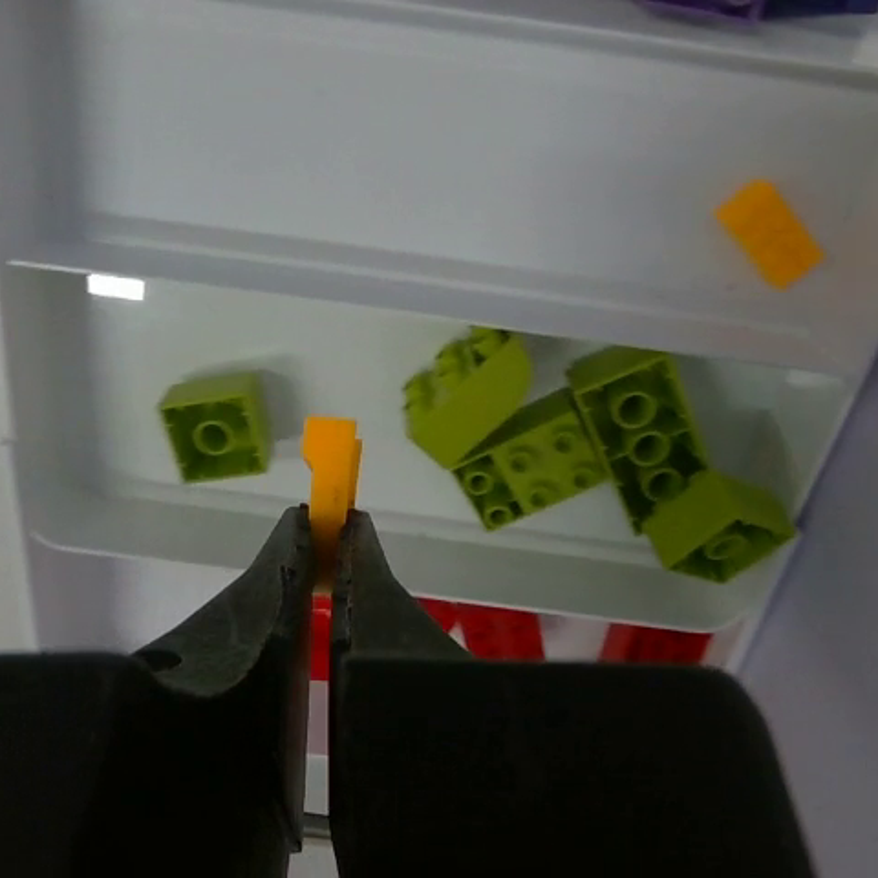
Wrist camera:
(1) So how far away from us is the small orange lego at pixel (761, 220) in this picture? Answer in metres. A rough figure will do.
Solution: 0.22 m.
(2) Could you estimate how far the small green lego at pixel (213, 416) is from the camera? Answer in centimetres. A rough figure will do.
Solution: 25 cm.
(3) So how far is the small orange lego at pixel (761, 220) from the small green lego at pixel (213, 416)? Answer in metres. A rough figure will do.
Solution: 0.19 m.
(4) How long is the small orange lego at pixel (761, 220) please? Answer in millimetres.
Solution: 34 mm.
